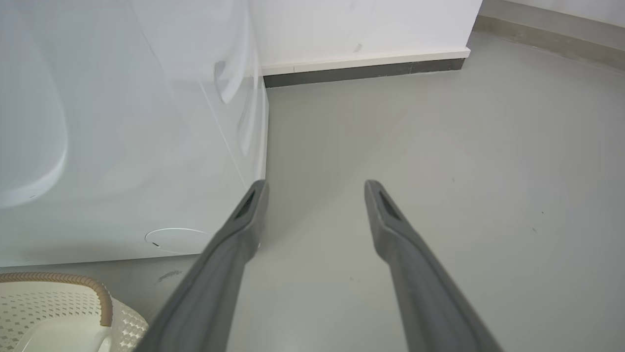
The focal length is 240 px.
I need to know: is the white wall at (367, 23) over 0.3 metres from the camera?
Yes.
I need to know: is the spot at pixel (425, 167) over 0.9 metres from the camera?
No.
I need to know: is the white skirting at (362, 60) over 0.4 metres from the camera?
Yes.
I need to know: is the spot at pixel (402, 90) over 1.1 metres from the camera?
No.
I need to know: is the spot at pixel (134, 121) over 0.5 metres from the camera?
No.
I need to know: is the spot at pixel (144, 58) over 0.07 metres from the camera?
Yes.
